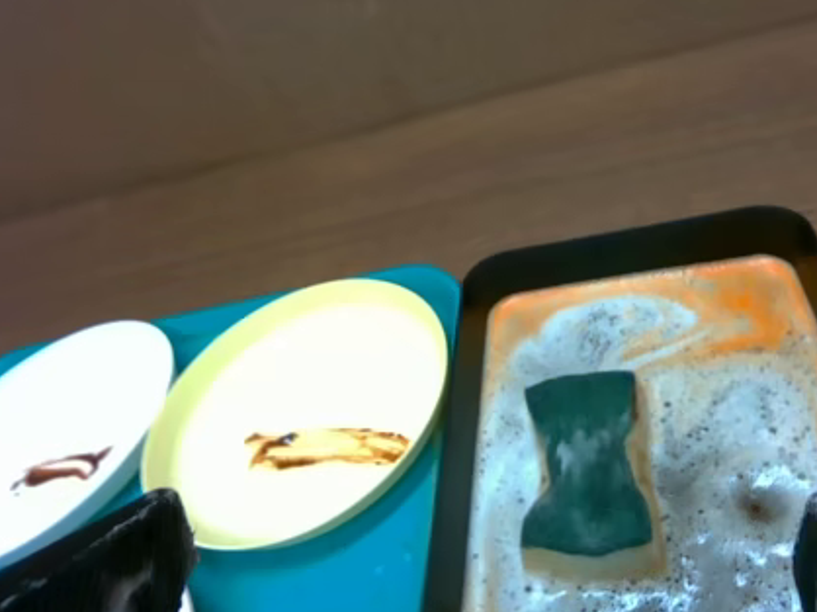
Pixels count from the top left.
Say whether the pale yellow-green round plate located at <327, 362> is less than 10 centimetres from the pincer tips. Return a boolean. false
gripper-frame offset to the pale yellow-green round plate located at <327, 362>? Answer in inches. 4.1 inches to the left; 5.4 inches down; 10.9 inches forward
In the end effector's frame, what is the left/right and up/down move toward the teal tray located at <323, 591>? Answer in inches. 3.0 inches to the left; 6.9 inches down
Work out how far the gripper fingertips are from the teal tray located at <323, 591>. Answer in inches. approximately 9.3 inches
